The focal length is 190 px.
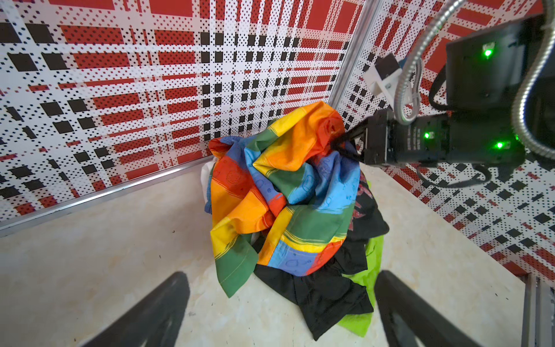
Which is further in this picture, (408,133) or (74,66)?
(74,66)

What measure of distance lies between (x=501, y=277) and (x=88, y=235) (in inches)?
36.88

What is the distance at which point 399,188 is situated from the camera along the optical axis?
0.637m

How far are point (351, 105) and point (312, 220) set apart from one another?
60.7 centimetres

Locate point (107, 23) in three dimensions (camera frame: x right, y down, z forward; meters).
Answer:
(-0.261, -0.208, 0.290)

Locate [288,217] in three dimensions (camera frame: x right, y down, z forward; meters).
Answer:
(0.012, 0.064, 0.288)

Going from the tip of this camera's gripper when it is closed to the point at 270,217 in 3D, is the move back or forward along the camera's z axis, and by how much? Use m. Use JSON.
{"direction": "forward", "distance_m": 0.205}

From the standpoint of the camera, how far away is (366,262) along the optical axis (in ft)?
1.378

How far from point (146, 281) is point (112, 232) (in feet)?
0.386

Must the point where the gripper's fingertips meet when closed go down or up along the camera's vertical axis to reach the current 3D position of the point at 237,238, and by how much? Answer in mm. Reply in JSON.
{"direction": "down", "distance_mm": 42}

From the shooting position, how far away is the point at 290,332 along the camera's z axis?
1.056 feet

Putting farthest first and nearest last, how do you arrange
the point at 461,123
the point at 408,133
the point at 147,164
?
the point at 147,164 → the point at 408,133 → the point at 461,123

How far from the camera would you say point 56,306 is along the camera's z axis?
0.283m

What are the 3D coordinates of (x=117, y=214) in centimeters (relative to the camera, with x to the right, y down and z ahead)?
(-33.0, 7.9, 39.0)

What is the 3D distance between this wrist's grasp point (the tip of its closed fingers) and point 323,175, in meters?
0.231

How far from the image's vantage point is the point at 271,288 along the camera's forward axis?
0.358 meters

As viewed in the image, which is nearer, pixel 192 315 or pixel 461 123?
pixel 461 123

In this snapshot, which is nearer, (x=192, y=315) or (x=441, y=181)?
(x=192, y=315)

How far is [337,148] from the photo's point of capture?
32.5cm

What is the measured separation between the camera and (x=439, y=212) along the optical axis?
2.085ft

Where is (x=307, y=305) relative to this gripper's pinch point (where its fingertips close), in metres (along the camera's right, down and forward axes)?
(0.049, 0.171, 0.252)

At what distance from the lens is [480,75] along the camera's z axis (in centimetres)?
17.4

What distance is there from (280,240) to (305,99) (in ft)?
1.796

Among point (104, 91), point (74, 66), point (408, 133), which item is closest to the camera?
point (408, 133)

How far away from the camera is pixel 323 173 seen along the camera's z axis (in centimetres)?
31.1

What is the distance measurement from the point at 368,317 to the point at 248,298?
0.224 meters

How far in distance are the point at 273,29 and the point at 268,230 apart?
1.414ft
